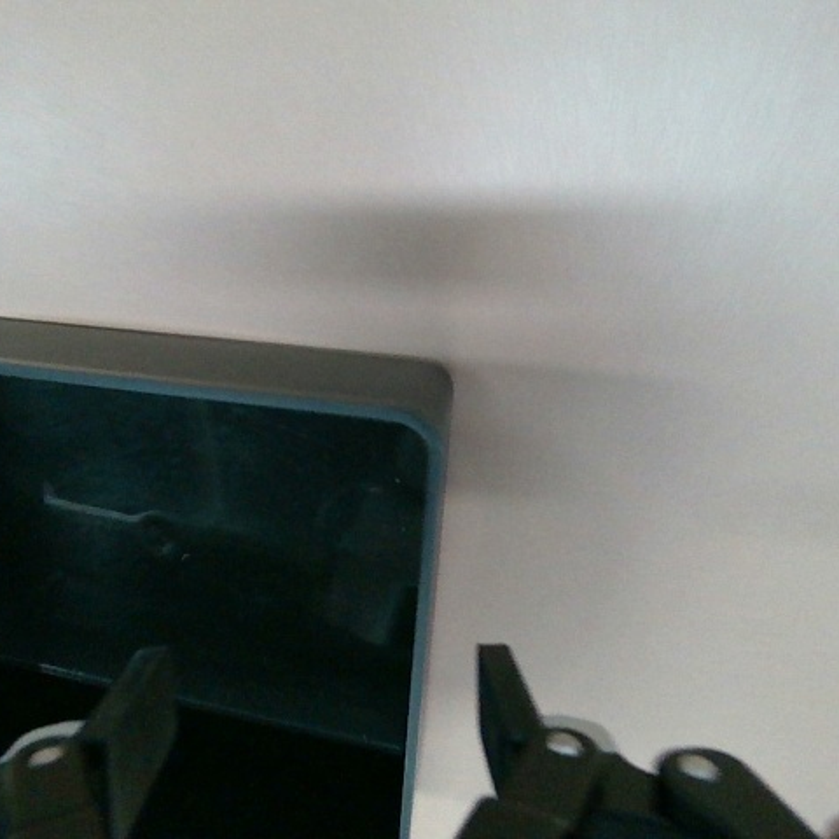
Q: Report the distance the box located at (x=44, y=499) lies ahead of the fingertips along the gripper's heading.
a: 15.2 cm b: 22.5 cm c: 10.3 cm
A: b
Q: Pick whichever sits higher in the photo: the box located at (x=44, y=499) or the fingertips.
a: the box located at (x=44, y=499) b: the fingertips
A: a
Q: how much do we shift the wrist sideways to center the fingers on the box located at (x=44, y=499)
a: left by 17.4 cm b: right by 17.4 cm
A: a
